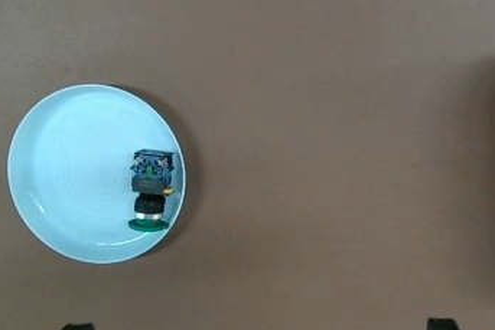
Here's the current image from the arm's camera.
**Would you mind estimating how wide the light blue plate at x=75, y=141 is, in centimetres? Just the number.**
18.3

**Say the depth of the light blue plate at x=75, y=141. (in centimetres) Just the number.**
57.5

